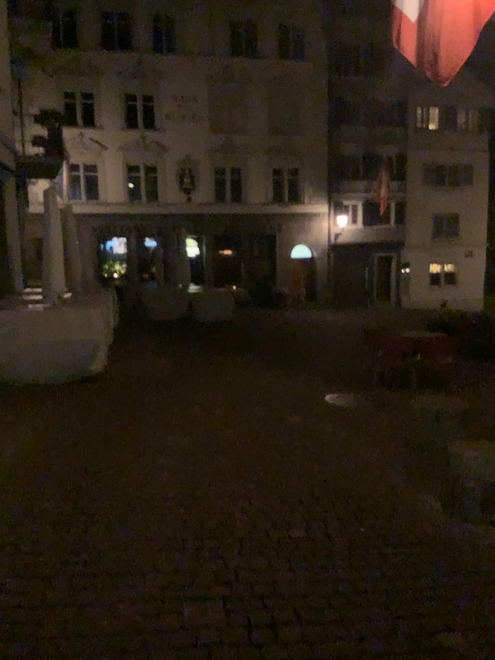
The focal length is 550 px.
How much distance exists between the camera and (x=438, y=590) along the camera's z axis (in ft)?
8.54

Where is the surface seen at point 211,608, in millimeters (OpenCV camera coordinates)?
(-153, 1244, 2410)

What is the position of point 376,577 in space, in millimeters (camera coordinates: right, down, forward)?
(635, 1245, 2705)

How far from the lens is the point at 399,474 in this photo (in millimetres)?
4102

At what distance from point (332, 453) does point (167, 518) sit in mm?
1732

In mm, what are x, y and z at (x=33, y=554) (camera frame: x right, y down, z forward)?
(-1082, 1177, 2814)

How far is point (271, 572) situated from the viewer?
2.71 m

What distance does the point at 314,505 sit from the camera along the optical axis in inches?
139

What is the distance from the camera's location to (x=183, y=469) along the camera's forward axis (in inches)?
159

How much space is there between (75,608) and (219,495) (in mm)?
1352

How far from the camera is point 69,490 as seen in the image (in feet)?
11.8

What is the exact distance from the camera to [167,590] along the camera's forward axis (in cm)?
253

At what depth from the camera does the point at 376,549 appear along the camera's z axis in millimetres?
2979

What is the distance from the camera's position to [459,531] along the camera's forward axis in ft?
10.4
